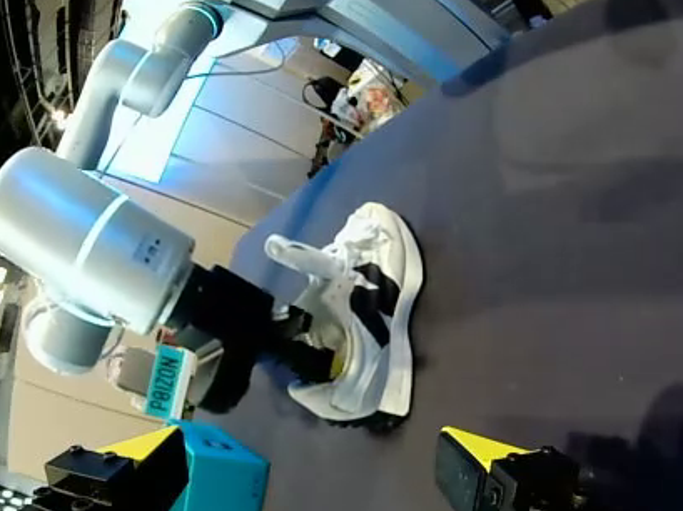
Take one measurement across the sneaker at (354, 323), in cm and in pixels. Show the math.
Real size: about 23.8 cm
Edge pixels: (340, 232), (372, 428)
Size in pixels = sqrt((372 - 340)^2 + (428 - 232)^2) = 199 px
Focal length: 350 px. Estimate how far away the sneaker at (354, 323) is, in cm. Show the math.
Distance from the camera = focal length * real size / size in pixels = 350 * 23.8 / 199 = 41.9 cm
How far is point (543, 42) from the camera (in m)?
0.29
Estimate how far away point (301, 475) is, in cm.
49.4
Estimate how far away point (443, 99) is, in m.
0.46
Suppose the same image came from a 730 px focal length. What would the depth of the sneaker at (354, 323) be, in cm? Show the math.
Distance from the camera = focal length * real size / size in pixels = 730 * 23.8 / 199 = 87.3 cm
